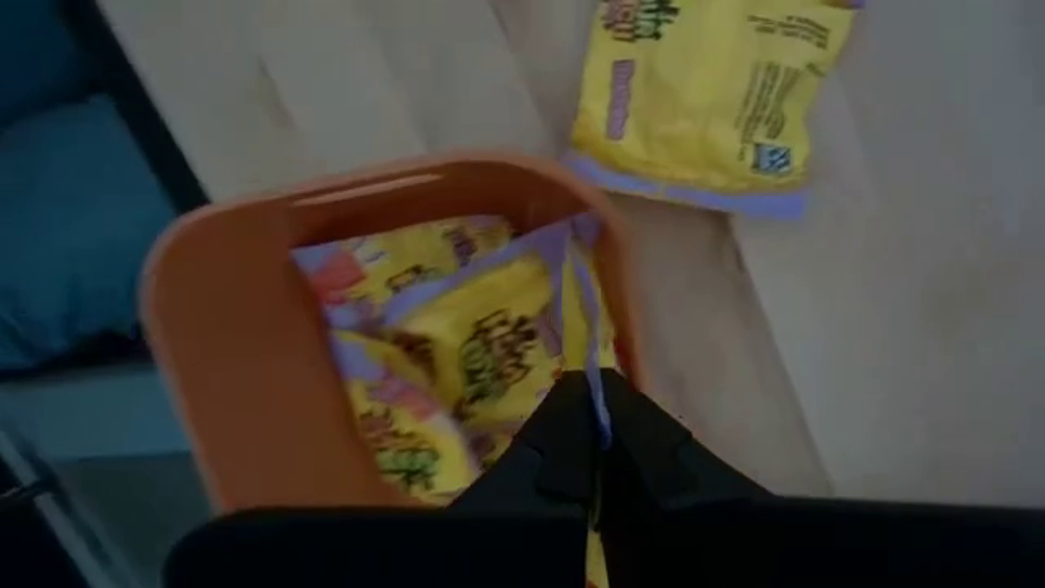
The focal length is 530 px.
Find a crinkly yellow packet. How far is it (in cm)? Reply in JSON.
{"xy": [706, 67], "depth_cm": 16.0}
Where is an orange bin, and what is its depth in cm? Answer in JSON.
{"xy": [234, 319], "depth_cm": 18.0}
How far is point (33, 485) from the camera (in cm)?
153.2
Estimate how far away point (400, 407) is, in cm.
19.6
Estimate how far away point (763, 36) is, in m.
0.157
